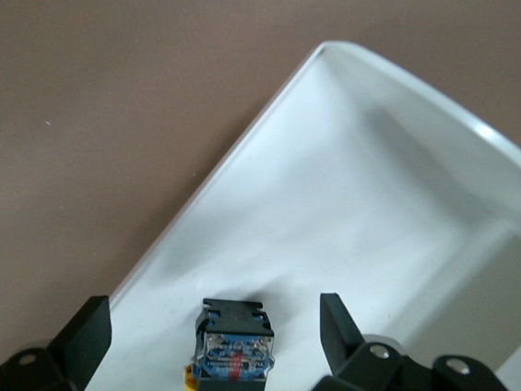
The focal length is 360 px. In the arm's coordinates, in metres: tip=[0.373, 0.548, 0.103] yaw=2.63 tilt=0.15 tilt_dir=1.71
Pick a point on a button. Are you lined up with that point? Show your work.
Button: at (234, 340)
Going straight down, the gripper lands at: (213, 276)
Gap right in the image ≈ 0.008 m
Gap up in the image ≈ -0.017 m
Image right, in the arm's axes = (cos(yaw), sin(yaw)) = (cos(2.63), sin(2.63)) = (-0.872, 0.490)
Image up, in the arm's axes = (-sin(yaw), cos(yaw)) = (-0.490, -0.872)
Move = gap right · image right + gap up · image up = 0.008 · (-0.872, 0.490) + (-0.017) · (-0.490, -0.872) = (0.001, 0.019) m
Goal = tip + move = (0.373, 0.548) + (0.001, 0.019) = (0.374, 0.567) m
Distance to move = √(0.001² + 0.019²) = 0.019 m
Lined up (within 0.02 m)? 0.019 < 0.02, so yes
